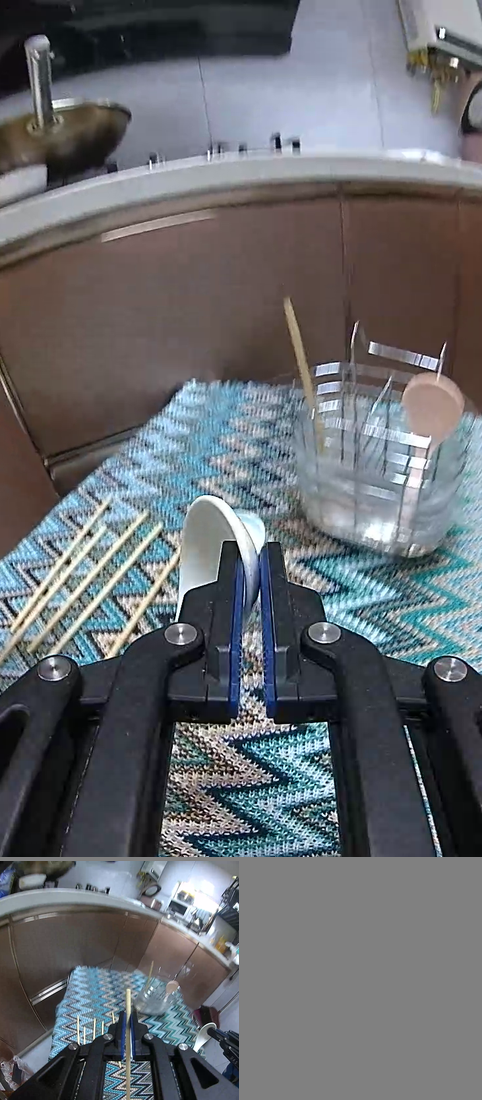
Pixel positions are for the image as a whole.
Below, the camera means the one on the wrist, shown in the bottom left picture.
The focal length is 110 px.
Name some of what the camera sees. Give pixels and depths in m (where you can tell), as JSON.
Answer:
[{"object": "zigzag cloth", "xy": [93, 990], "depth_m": 0.444}, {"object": "single chopstick", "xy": [127, 1008], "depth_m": 0.124}, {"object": "clear utensil holder", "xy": [156, 1002]}, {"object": "white spoon", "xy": [203, 1035], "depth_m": 0.169}]

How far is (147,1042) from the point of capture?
0.072 m

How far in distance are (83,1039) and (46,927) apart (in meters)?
0.356

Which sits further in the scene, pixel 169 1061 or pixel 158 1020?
pixel 158 1020

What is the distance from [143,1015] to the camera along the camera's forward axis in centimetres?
41.7

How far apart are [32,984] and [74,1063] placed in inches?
16.42

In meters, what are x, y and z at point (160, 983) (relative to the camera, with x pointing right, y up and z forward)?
(0.144, -0.011, 0.375)

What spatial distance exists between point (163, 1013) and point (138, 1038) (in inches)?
16.84

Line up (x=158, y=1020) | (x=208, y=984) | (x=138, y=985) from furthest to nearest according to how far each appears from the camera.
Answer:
(x=208, y=984) > (x=138, y=985) > (x=158, y=1020)

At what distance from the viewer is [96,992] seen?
1.439 ft

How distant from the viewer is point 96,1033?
1.041ft

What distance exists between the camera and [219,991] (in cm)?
78.6

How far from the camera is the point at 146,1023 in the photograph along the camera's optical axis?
395 mm

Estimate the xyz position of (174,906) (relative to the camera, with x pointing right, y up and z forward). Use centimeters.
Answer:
(74.9, 105.7, 119.9)

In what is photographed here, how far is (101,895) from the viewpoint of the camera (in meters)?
0.338

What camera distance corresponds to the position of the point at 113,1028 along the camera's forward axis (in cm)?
9.3

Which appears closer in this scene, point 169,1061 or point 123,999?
point 169,1061

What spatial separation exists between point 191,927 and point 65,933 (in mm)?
1504
